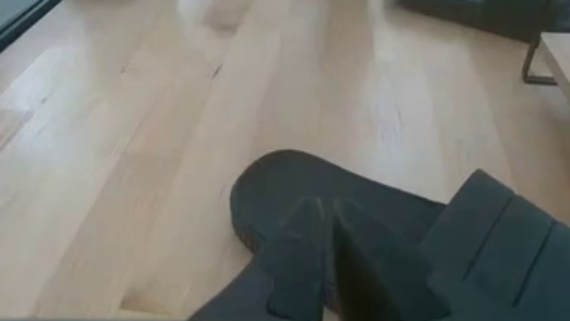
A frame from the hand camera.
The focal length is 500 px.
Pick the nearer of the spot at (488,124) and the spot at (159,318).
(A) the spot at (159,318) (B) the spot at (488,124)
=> A
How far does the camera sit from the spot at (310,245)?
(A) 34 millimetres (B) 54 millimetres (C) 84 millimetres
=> C
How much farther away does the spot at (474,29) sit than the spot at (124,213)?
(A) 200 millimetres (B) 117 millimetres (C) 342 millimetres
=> A
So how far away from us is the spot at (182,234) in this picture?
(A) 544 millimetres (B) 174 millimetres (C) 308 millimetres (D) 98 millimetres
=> C
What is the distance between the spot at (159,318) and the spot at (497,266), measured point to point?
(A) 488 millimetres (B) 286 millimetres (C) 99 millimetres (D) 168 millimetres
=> D
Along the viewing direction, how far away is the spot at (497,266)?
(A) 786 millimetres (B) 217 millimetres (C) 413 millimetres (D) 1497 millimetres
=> B
